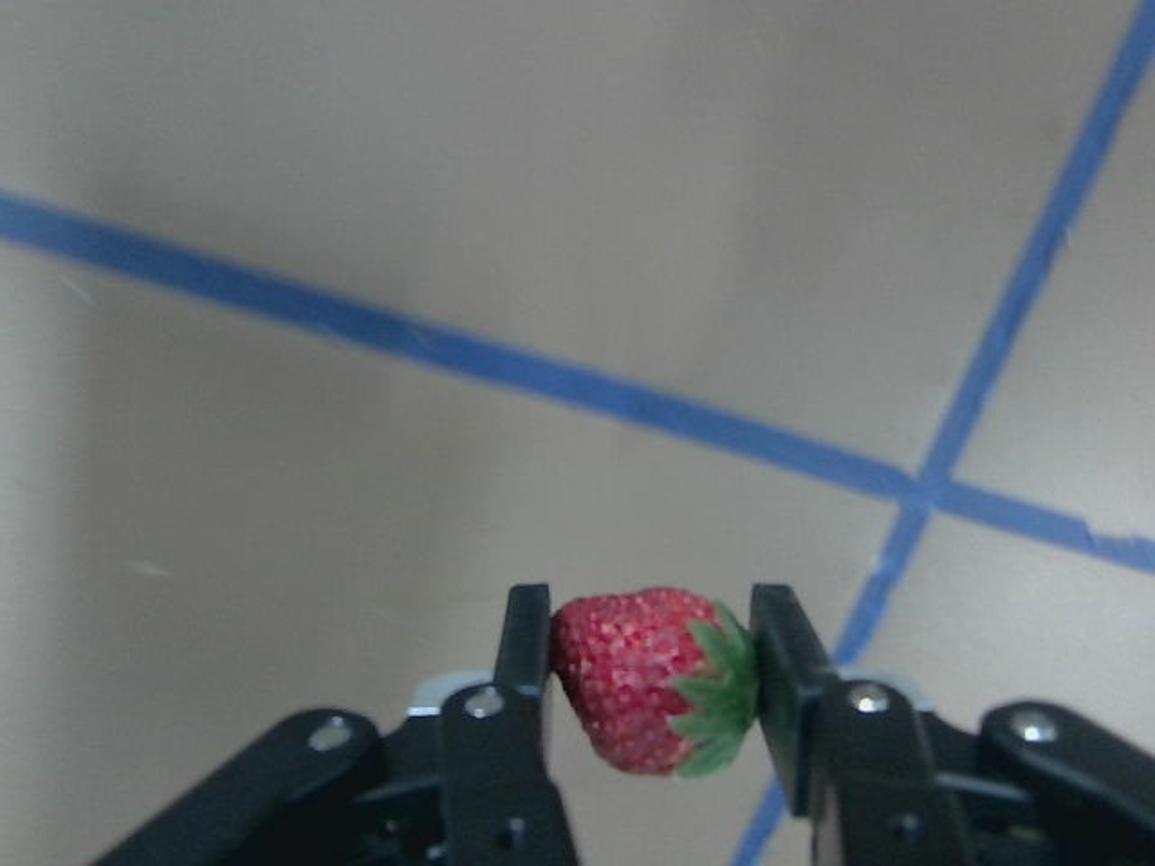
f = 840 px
How far should the jaws open to grab the strawberry at [652, 666]?
Options: 1.5 centimetres | 3.2 centimetres
Answer: 3.2 centimetres
What's the camera depth reading for the strawberry at [652, 666]?
Options: 13.5 centimetres | 9.1 centimetres
Answer: 13.5 centimetres
